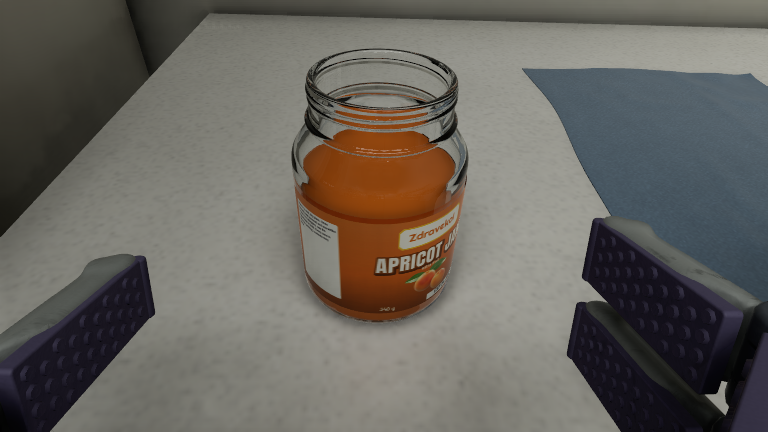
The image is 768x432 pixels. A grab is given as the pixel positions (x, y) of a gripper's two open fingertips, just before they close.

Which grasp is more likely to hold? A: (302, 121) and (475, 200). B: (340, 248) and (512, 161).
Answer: A

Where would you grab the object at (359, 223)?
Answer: [[299, 122], [487, 191]]

